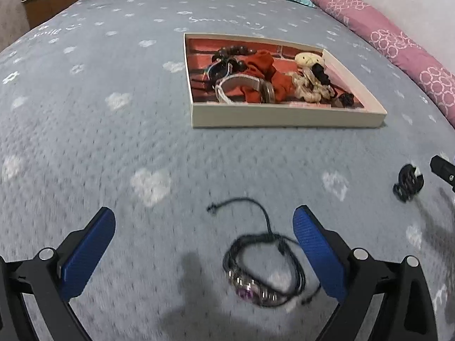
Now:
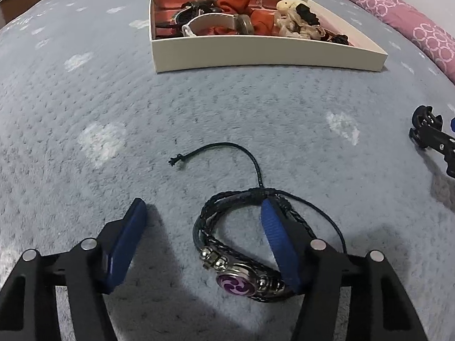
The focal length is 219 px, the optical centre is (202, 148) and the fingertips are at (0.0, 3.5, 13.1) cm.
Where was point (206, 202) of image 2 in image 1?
[232, 241]
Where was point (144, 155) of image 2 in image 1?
[186, 201]
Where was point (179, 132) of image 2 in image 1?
[212, 186]
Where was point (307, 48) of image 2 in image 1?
[316, 114]
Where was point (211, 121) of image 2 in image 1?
[236, 178]
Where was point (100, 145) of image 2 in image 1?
[150, 189]
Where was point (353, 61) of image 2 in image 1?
[354, 121]
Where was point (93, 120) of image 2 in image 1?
[141, 166]
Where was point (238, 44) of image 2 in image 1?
[261, 112]
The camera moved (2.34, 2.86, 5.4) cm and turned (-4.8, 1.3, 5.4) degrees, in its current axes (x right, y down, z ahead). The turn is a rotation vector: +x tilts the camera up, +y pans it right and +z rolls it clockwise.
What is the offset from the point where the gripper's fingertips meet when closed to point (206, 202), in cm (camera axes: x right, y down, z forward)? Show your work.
Same point in image 1: (232, 241)
Lens distortion: too large to triangulate
Estimated depth: about 11.1 cm
Right of the camera: about 0.2 cm
Down from the camera: about 2.9 cm
From the fingertips = (right, down, depth) - fingertips = (0.2, 2.9, 11.1) - (0.0, 3.5, 13.1) = (0.2, -0.6, -2.0) cm
Between the fingers? maybe
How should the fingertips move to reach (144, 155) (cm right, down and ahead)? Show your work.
Same point in image 1: (186, 201)
Lens distortion: small
With the camera's turn undone = (186, 201) rotated by (4.8, -1.3, -5.4) degrees = (185, 183)
Shift in x = 185 - 144 = 41 px
Pixels from centre = 185 - 202 = -17 px
Depth = (focal length * move right - pixels from centre * move ahead) / shift = (219 * 2.34 - (-17) * 5.4) / 41 = (512.46 - (-91.8)) / 41 = 604.26 / 41 = 14.7 cm
Right of the camera = (x - centre x) * depth / focal length = (144 - 202) * 14.7 / 219 = -3.9 cm
Down from the camera = (y - centre y) * depth / focal length = (155 - 148) * 14.7 / 219 = 0.5 cm
From the fingertips = (right, down, depth) - fingertips = (-3.9, 0.5, 14.7) - (0.0, 3.5, 13.1) = (-3.9, -3.0, 1.6) cm
Between the fingers? no
